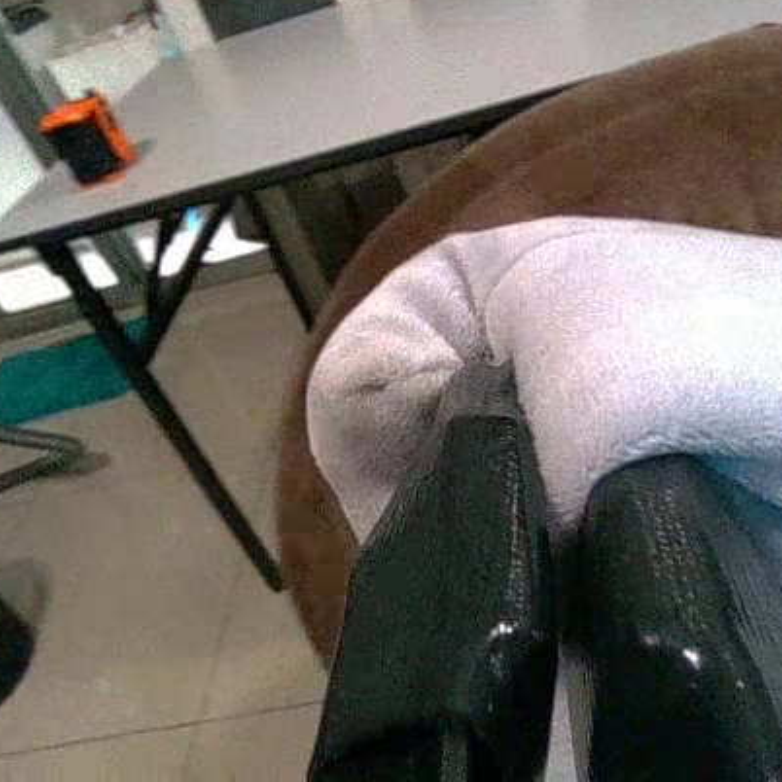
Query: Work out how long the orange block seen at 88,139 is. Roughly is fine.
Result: Approximately 102mm.
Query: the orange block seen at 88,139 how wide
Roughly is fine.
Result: Close to 72mm.
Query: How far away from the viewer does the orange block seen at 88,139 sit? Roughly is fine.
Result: 865mm.
